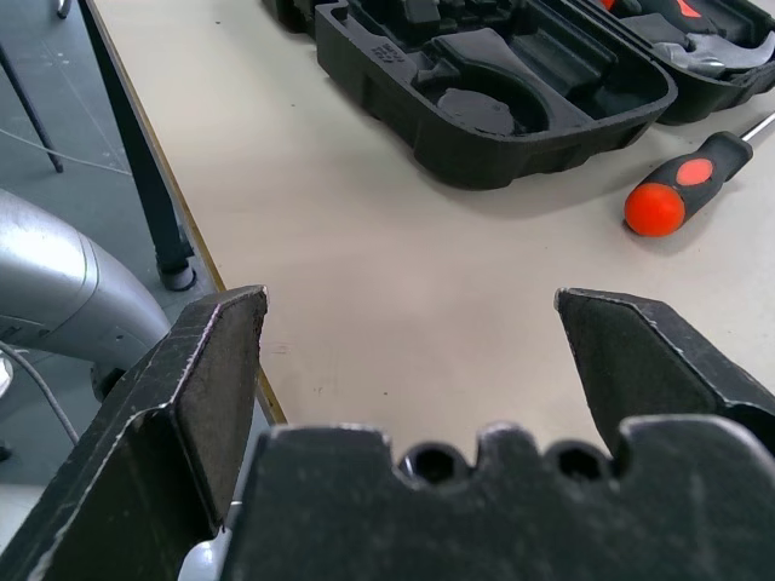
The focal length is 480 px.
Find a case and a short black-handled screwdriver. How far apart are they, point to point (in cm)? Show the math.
Case: at (501, 91), depth ≈ 20.8 cm
Short black-handled screwdriver: at (673, 193), depth ≈ 18.7 cm
Gap in the image plane ≈ 7.9 cm
Depth gap = 20.8 − 18.7 = 2.1 cm
Distance = √(gap in the image plane² + depth gap²) = √(7.9² + 2.1²) = 8.2 cm
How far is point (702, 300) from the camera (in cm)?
17.8
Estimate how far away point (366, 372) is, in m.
0.135
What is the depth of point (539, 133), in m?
0.175
